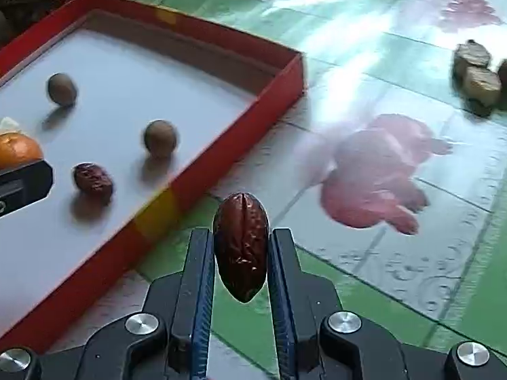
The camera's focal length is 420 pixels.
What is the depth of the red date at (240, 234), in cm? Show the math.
Actual size ≈ 3.2 cm
Edges: (240, 193), (240, 300)
Size in pixels = 300 - 193 = 107 px
Distance from the camera = focal length × actual size / size in pixels = 420 × 3.2 / 107 = 12.6 cm
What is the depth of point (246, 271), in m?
0.112
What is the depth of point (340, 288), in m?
0.177
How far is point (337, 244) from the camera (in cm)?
19.4
